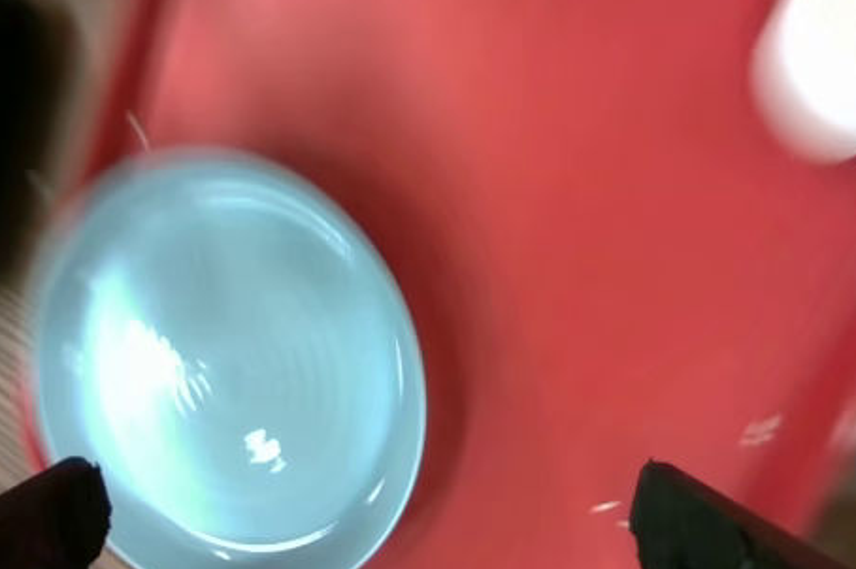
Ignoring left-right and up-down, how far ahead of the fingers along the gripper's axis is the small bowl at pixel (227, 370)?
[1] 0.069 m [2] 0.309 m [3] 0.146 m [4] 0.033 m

3

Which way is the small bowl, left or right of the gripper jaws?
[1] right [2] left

2

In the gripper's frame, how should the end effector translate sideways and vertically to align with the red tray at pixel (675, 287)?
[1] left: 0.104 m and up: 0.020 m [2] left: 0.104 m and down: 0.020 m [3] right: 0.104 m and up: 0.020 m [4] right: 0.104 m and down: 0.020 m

4

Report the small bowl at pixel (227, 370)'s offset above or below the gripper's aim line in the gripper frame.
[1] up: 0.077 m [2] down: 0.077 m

2

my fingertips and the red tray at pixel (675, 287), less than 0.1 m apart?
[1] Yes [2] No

2

